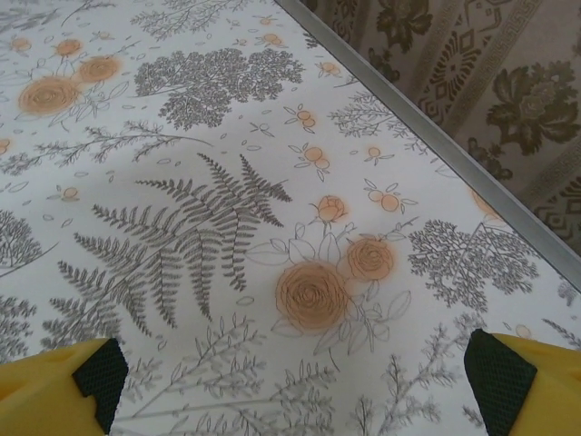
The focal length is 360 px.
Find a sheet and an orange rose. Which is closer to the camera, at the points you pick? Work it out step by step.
Sheet: pixel (219, 206), depth: about 21.8 cm
Orange rose: pixel (313, 299), depth: about 19.3 cm
Compare the depths: 19.3 < 21.8
Closer to the camera: orange rose
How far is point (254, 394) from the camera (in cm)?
16.7
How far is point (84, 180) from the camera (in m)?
0.22
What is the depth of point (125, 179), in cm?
22.4
